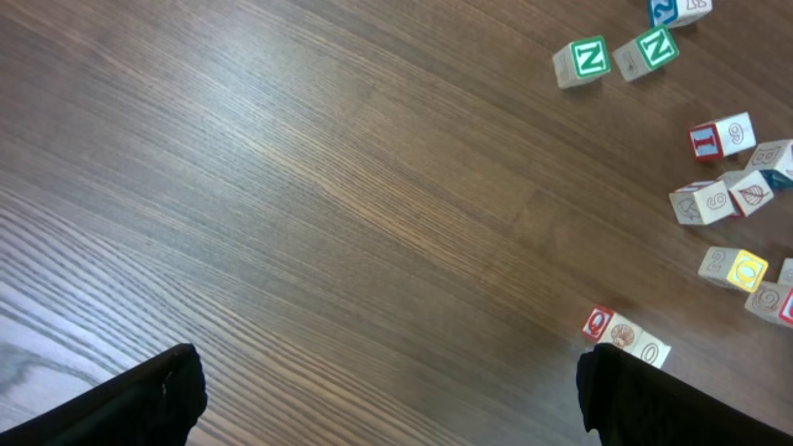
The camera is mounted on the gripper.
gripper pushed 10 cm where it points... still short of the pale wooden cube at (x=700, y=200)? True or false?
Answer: true
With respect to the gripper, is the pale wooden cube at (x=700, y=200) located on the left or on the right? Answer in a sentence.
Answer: Relative to my fingers, the pale wooden cube at (x=700, y=200) is on my right.
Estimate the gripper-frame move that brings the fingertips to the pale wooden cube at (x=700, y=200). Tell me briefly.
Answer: You'd move 25.5 cm right, 5.7 cm down and 23.8 cm forward.
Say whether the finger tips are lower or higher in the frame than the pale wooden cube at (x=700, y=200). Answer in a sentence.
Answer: In the frame, the finger tips appear lower than the pale wooden cube at (x=700, y=200).
